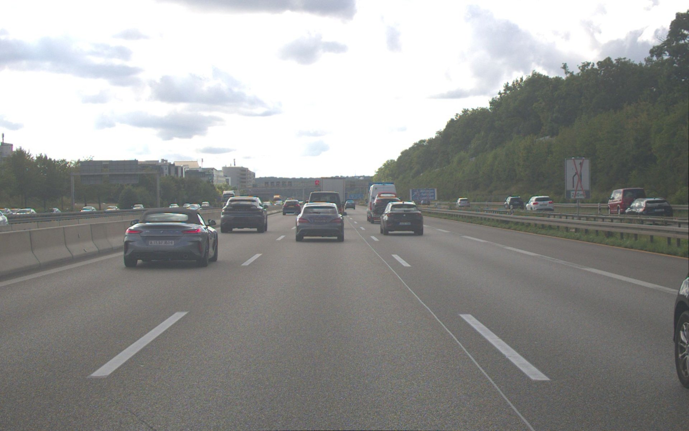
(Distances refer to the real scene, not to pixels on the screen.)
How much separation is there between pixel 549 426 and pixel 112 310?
952cm

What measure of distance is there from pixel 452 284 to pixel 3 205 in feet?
105

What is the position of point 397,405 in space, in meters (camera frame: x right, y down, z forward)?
(0.42, 1.45, 9.24)

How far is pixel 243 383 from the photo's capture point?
10.3 meters

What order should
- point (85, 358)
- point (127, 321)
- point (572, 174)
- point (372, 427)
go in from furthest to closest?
point (572, 174)
point (127, 321)
point (85, 358)
point (372, 427)

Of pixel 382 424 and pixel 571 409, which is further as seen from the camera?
pixel 571 409

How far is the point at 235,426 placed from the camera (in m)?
8.28

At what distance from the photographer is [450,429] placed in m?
8.24

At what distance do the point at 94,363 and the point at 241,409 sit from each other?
2914 millimetres

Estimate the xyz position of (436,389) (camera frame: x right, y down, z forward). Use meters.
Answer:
(0.76, 1.44, 9.95)

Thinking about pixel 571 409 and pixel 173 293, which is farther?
pixel 173 293

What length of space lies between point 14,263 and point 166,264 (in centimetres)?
310

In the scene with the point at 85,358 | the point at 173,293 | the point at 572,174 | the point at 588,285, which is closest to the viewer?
the point at 85,358

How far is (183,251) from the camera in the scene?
25.1 m

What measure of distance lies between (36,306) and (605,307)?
8.10 metres

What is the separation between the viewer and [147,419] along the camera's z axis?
8.61 meters

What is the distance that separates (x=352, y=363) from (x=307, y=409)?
2.64m

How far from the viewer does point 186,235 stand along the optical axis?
83.0 feet

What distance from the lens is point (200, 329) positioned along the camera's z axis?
14.4 meters

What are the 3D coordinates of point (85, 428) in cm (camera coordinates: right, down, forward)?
(-169, 142, 811)

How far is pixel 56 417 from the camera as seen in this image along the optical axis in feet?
28.2

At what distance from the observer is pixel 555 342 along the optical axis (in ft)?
43.7

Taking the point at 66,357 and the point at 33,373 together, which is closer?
the point at 33,373
